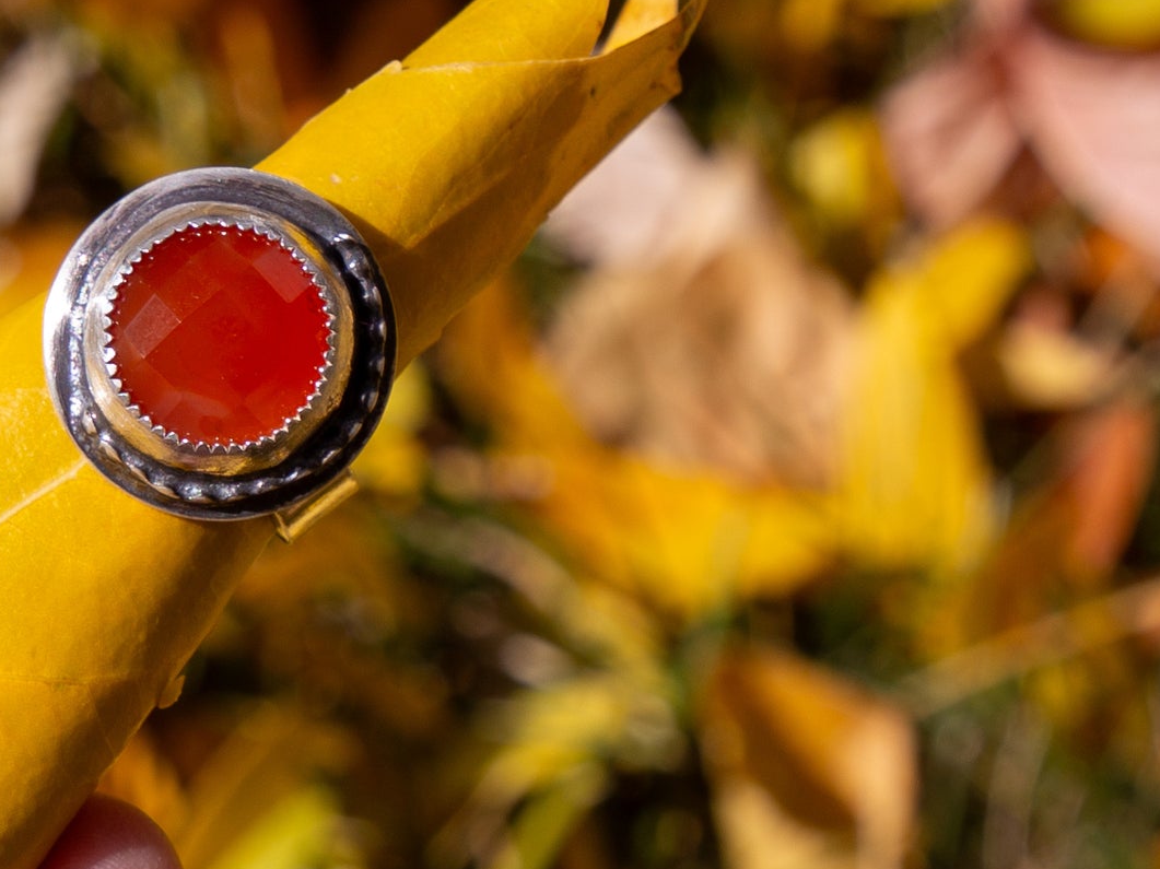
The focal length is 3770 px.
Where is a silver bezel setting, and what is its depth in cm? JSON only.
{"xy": [221, 464], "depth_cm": 21.7}
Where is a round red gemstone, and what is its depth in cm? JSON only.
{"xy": [221, 336], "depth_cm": 21.7}
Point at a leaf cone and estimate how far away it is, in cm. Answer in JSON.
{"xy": [26, 564], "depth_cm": 21.9}
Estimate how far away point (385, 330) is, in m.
0.217
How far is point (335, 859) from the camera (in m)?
0.314
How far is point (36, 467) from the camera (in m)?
0.219
